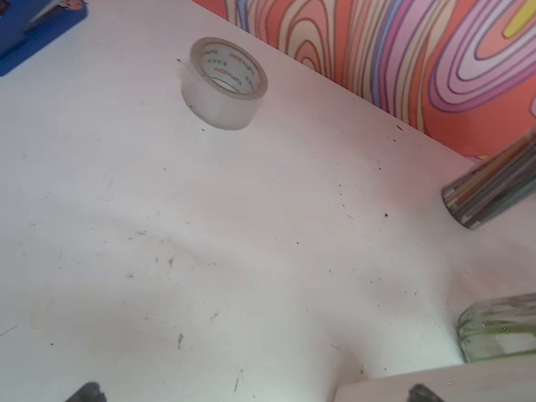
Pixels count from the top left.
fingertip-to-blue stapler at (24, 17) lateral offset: Left 20.7 cm
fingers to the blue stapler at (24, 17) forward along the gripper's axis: 27.0 cm
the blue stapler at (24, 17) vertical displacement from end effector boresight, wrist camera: Up 12.4 cm
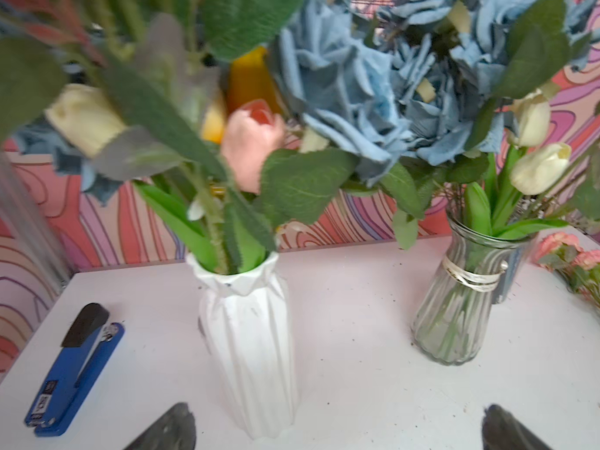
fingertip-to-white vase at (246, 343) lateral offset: Left 7.0 cm
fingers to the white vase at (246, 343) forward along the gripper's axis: 12.1 cm
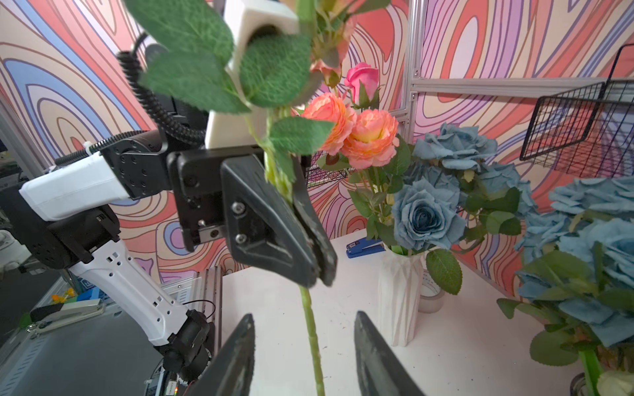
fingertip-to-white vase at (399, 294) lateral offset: Right 18.0 cm
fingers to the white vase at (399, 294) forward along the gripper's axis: 24.7 cm
